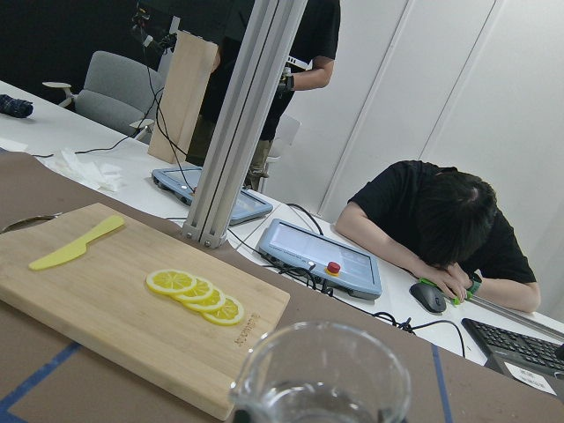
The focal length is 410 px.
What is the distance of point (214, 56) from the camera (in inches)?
50.42

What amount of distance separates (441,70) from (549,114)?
62.3cm

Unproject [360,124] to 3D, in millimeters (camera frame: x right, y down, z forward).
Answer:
(460, -506, 2412)

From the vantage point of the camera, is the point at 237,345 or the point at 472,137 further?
the point at 472,137

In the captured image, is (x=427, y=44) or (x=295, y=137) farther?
(x=295, y=137)

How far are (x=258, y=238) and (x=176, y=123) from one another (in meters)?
0.517

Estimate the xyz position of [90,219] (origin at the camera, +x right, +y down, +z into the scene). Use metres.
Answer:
(-0.271, 0.014, 0.573)

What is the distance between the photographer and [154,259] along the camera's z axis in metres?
0.541

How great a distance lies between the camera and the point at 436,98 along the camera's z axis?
2.298 meters

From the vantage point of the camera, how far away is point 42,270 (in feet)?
1.446

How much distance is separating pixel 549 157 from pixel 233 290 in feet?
7.691

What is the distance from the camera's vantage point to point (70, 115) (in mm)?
1416

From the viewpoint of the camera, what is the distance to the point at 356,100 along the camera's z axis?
239.4 cm

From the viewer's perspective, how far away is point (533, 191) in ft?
7.601

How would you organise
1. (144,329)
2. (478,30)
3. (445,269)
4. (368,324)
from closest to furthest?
(144,329) → (368,324) → (445,269) → (478,30)

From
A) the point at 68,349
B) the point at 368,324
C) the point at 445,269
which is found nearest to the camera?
the point at 68,349

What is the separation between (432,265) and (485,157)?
1455 mm

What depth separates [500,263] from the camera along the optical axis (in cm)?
123.6

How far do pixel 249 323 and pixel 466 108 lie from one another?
2.200 m

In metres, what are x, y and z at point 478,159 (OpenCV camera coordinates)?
(1.118, -0.293, 2.335)

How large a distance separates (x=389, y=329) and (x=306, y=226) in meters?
0.613

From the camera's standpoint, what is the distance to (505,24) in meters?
2.132

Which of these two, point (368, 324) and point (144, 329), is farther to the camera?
point (368, 324)
